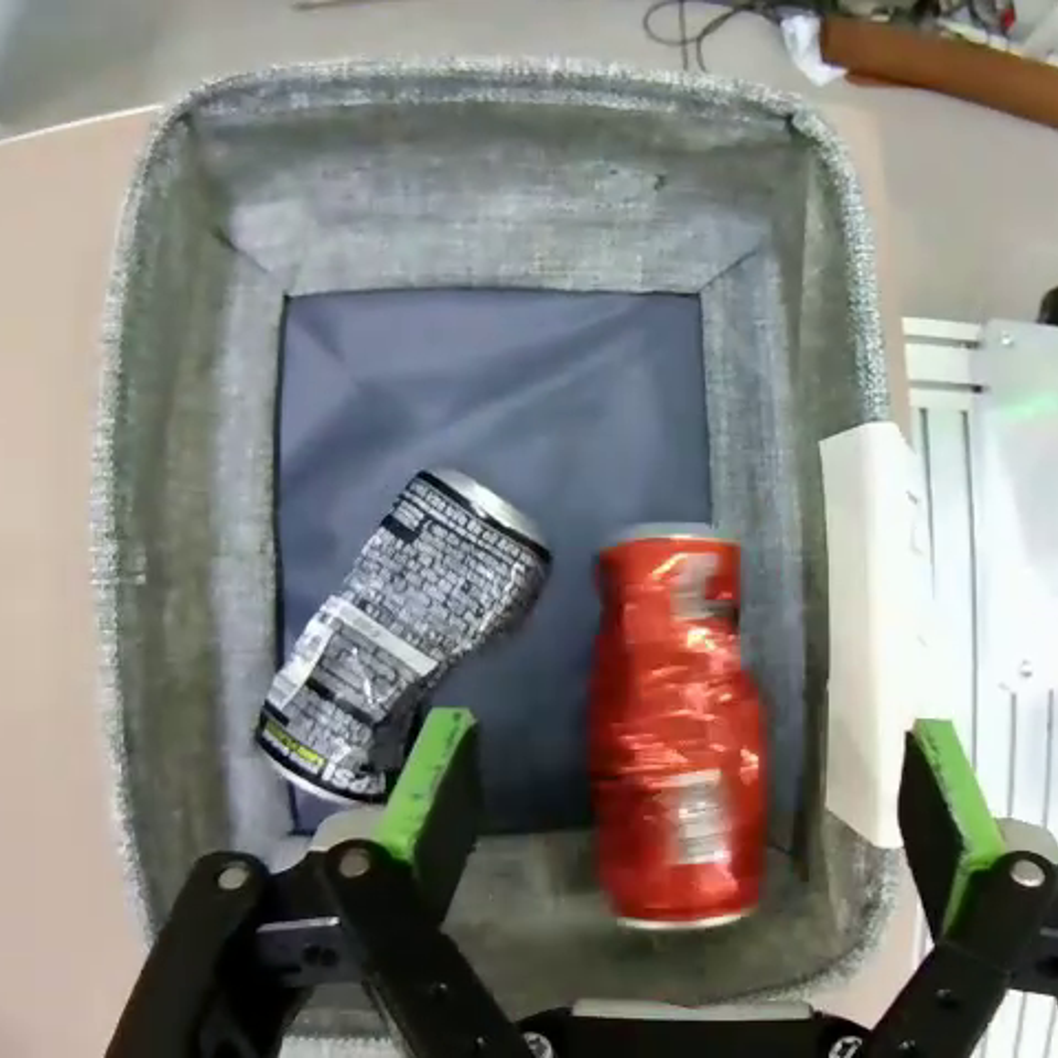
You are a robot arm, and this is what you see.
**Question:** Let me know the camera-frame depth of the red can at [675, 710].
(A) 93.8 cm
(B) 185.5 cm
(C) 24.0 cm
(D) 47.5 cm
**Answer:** C

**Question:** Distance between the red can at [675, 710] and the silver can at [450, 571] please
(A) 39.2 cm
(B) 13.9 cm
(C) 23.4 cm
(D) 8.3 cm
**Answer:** D

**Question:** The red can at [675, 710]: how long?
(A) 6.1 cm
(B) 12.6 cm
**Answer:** B

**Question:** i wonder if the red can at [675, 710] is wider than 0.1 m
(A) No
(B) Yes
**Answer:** A

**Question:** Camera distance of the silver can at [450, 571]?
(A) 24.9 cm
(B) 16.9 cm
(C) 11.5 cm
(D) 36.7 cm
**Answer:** A

